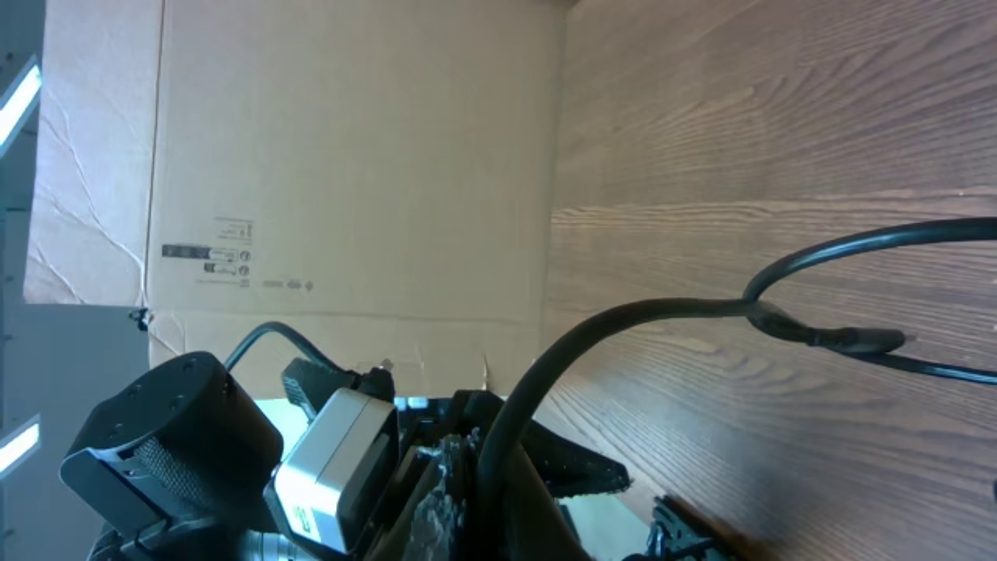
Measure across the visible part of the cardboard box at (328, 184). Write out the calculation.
Real size ≈ 82.2 cm
Edge pixels: (40, 161), (549, 203)
Size in pixels = √((549 - 40)² + (203 - 161)²) = 511 px
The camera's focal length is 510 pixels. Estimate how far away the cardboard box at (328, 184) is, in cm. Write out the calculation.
Depth = focal length · real size / size in pixels = 510 · 82.2 / 511 = 82.0 cm
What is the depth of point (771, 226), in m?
0.50
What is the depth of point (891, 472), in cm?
39.0
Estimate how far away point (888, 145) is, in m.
0.40
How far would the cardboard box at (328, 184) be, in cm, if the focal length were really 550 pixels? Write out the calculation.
Depth = focal length · real size / size in pixels = 550 · 82.2 / 511 = 88.5 cm
